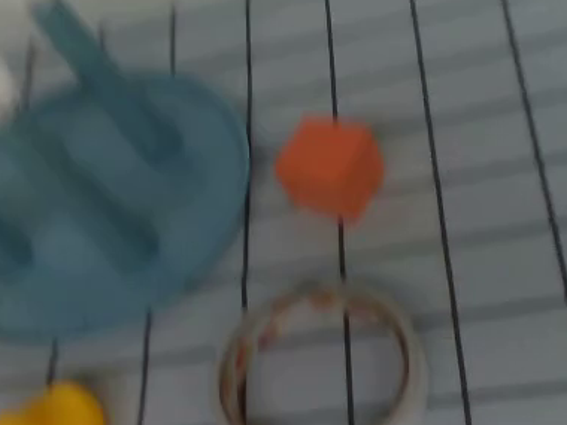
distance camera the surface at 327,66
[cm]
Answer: 50.0 cm
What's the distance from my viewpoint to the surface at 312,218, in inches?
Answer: 17.4 in
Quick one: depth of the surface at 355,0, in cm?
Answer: 52.4 cm
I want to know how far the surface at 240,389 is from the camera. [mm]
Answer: 396 mm
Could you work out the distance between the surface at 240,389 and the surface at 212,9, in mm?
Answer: 258 mm
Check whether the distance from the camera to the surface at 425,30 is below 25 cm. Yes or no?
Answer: No
